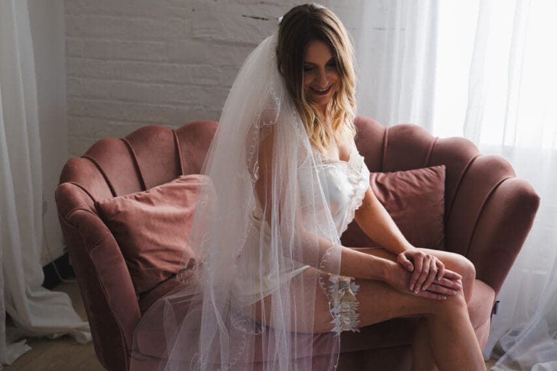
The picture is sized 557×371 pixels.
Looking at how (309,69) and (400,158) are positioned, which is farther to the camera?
(400,158)

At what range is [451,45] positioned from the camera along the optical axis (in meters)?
2.61

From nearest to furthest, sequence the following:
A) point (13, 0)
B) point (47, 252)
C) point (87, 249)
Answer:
point (87, 249) < point (13, 0) < point (47, 252)

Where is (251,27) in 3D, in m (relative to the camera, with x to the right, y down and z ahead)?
(-0.10, -0.61, 2.73)

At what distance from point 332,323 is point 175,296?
433 mm

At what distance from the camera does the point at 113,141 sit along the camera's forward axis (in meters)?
2.30

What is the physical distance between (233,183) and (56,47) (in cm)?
141

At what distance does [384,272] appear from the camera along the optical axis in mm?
1831

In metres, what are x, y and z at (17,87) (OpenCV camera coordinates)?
(-0.93, -0.35, 2.49)

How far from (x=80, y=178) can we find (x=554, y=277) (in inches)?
66.0

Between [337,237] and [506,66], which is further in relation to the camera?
[506,66]

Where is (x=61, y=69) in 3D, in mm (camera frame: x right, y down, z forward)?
(-901, -481, 2914)

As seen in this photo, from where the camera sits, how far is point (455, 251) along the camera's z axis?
226cm

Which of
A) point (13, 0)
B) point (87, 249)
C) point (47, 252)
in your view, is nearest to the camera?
point (87, 249)

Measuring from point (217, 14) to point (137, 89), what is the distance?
1.51ft

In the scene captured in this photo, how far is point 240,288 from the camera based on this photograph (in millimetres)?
1850

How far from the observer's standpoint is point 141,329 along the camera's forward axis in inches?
72.4

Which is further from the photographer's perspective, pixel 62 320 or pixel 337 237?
pixel 62 320

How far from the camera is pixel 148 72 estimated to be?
113 inches

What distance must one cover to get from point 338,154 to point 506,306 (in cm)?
103

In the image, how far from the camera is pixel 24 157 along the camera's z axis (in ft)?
8.35

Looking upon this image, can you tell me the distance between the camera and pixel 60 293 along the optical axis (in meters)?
2.72

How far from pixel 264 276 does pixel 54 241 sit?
1.50 meters
